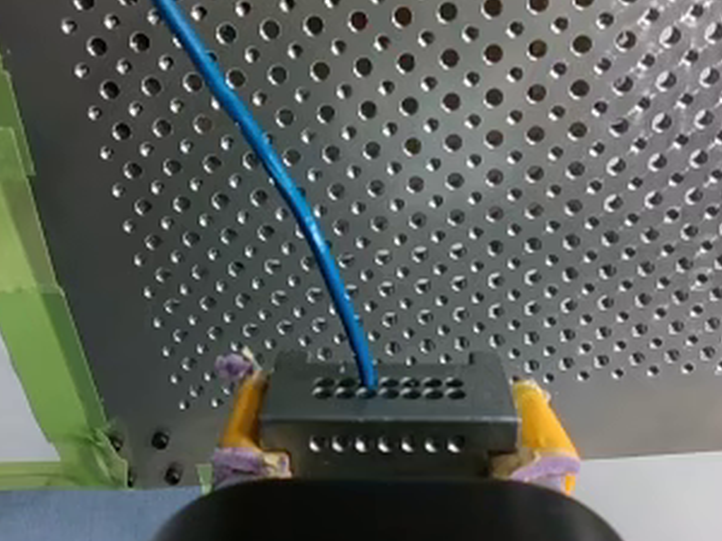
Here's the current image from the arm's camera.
Of the two, the surface at [63, 340] and the surface at [97, 63], the one nearest the camera is the surface at [97, 63].
From the viewpoint of this photo, the surface at [583, 248] is 38.4 centimeters away.
Comparing how far the surface at [116, 56] and the surface at [188, 424] are from the camera, the farther is the surface at [188, 424].
